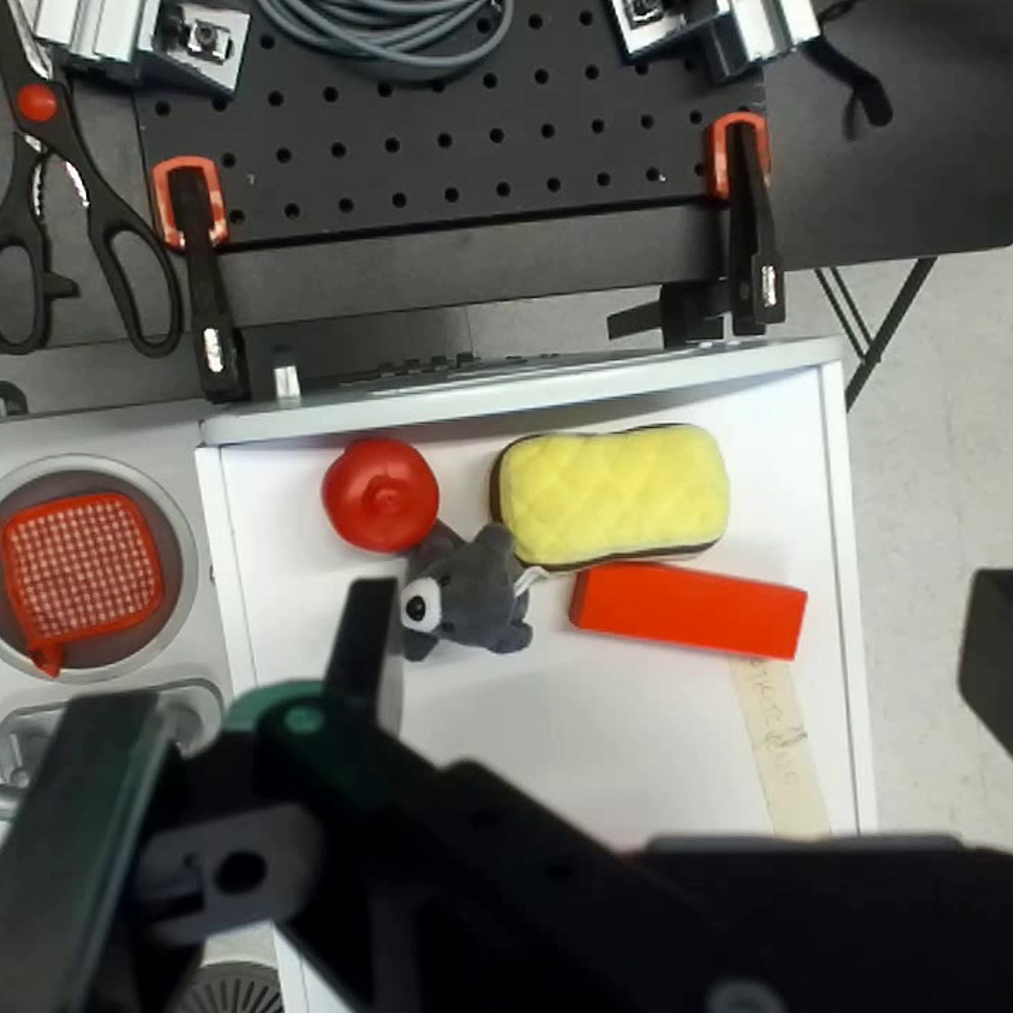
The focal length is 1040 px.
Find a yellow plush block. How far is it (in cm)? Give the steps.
Location: (598, 495)
Edges: (490, 507), (728, 489)
Apparent span = √((728 - 490)² + (507 - 489)²) = 239 px
True span ≈ 8.6 cm
Distance = focal length · true span / apparent span = 1040 · 8.6 / 239 = 37.4 cm
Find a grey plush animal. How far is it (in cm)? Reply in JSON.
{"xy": [466, 577], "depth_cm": 35.3}
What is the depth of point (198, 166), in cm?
46.7
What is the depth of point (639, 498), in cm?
36.2
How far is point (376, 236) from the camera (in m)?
0.509
